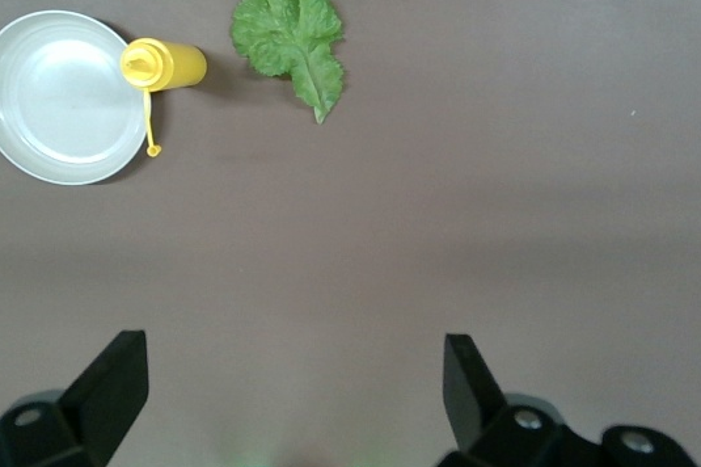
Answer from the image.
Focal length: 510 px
The straight-line distance between the gripper tips and the yellow mustard bottle near [153, 66] is 0.354 metres.
